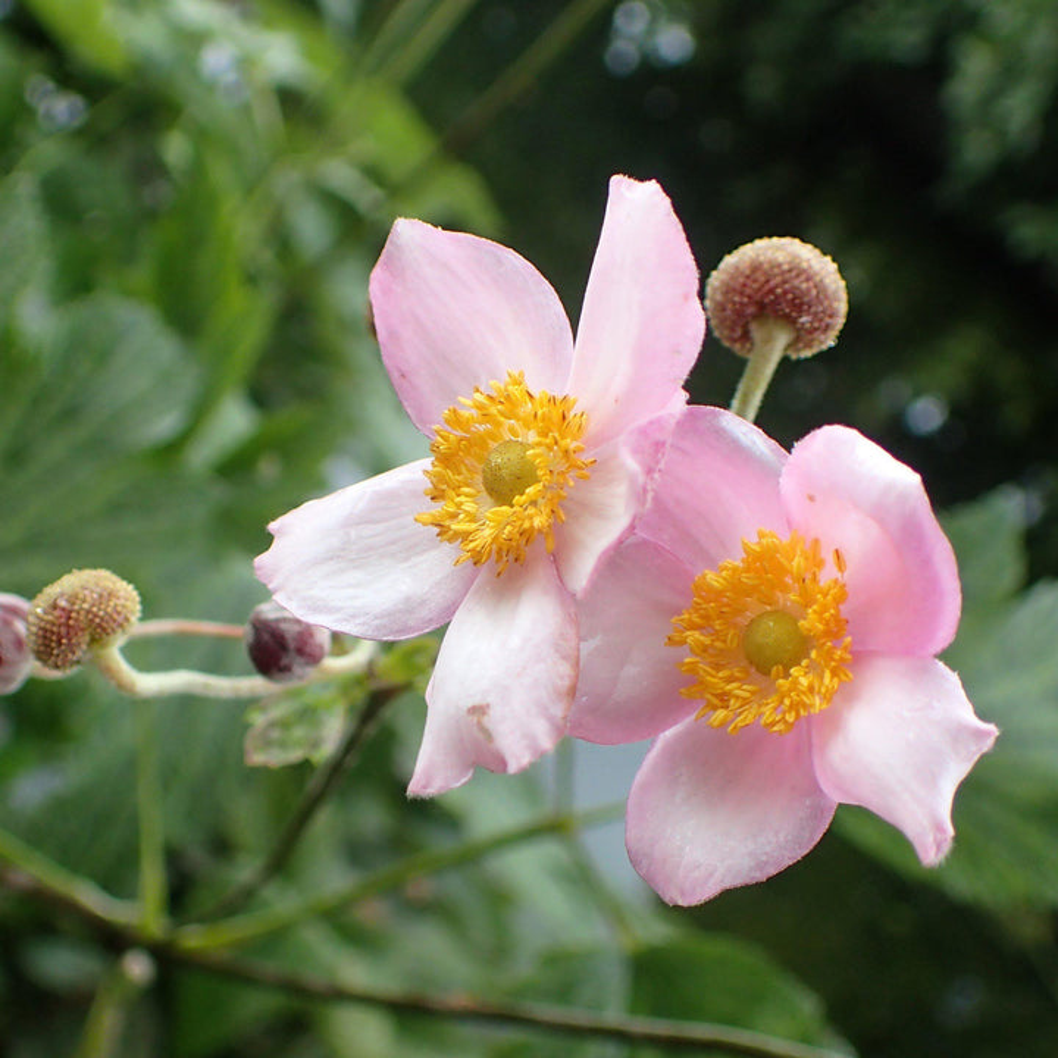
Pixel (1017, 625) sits 25.2 cm from the camera.
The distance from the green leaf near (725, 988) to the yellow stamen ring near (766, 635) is 9.8 cm.
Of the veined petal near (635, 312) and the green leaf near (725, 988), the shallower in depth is the veined petal.
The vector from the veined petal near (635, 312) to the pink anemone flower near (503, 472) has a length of 2.1 cm.
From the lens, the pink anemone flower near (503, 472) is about 17.0 cm away.
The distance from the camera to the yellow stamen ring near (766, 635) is 16.5 cm.
